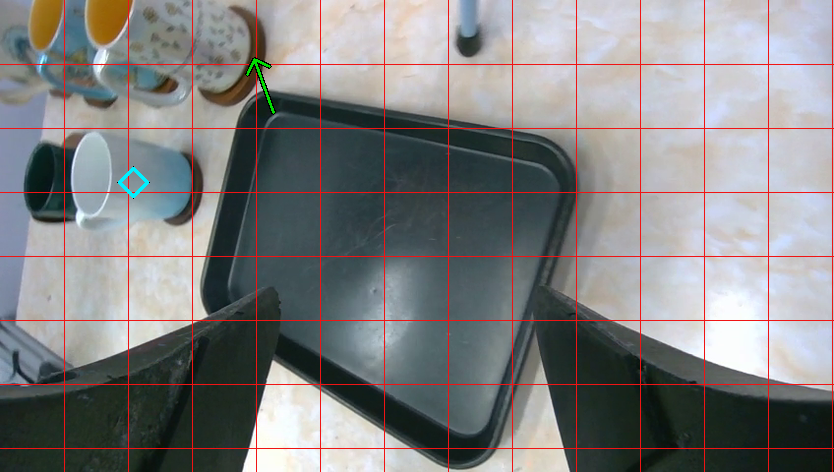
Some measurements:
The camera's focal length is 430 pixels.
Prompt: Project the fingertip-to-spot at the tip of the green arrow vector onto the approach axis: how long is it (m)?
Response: 0.354

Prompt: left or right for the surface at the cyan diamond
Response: left

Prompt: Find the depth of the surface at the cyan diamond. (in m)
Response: 0.433

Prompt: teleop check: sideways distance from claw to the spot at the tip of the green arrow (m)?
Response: left: 0.168

